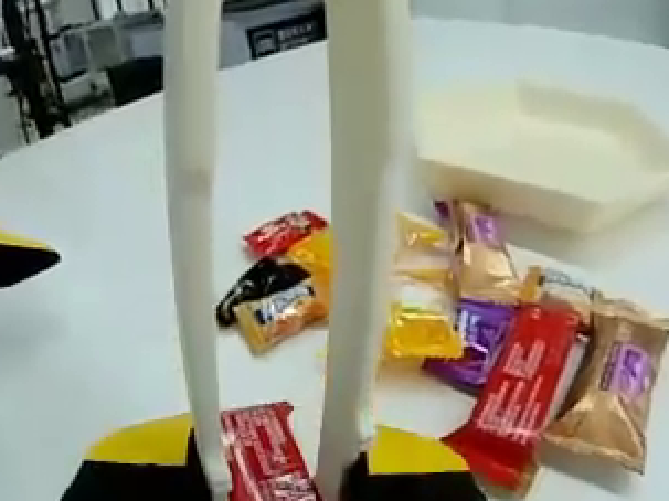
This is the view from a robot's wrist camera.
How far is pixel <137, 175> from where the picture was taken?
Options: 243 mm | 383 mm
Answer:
383 mm
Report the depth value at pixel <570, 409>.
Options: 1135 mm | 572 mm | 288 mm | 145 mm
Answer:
145 mm
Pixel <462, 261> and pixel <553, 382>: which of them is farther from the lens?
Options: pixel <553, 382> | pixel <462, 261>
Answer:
pixel <462, 261>
